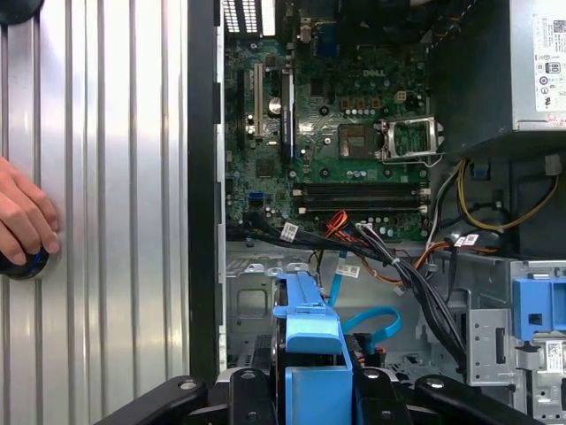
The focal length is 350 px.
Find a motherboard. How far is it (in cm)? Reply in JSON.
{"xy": [315, 112], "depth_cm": 42.2}
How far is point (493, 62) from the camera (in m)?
0.309
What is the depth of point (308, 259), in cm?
40.6
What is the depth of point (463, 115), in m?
0.355
